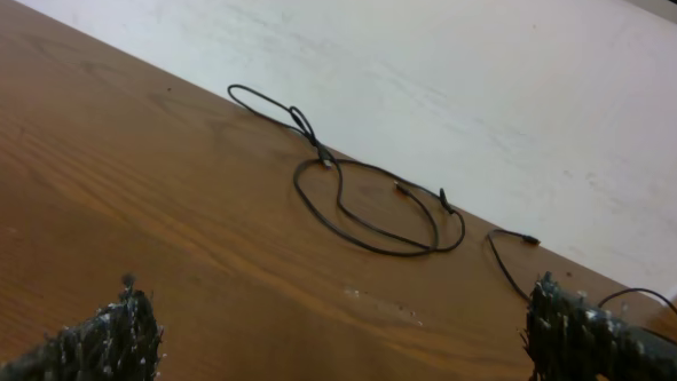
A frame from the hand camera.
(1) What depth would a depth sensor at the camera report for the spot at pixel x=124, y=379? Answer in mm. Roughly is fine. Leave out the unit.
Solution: 84
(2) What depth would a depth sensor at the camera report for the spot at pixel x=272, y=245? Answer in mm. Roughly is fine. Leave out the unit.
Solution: 380
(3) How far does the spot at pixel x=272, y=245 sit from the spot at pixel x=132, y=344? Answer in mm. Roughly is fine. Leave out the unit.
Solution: 295
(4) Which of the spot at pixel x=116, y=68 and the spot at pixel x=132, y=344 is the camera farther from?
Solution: spot at pixel x=116, y=68
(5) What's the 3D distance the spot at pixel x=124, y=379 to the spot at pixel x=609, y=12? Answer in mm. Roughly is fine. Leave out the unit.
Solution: 647
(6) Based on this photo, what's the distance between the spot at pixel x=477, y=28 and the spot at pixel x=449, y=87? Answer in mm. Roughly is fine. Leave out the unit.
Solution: 88
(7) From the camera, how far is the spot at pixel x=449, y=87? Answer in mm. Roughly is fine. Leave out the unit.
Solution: 568
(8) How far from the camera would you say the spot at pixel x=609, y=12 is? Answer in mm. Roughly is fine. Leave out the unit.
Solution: 497
